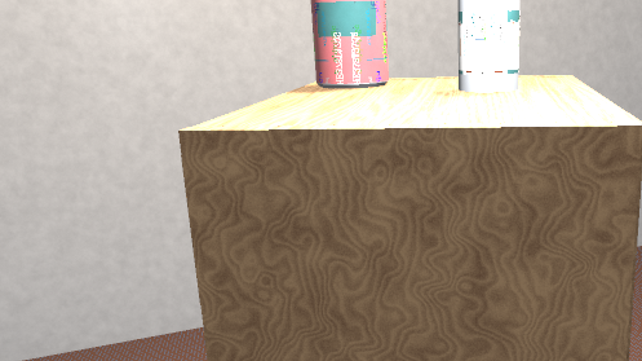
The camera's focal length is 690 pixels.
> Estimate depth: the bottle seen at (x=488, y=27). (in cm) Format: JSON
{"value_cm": 59.3}
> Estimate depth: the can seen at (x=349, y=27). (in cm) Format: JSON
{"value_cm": 67.5}
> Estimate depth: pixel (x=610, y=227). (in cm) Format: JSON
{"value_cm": 40.0}
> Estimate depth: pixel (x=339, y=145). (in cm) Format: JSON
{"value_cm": 42.8}
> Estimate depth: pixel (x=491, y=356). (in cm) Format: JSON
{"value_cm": 43.6}
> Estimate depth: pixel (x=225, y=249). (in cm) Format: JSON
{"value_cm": 46.1}
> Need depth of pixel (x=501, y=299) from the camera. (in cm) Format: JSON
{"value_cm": 42.6}
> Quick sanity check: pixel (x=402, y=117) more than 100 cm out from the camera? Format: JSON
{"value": false}
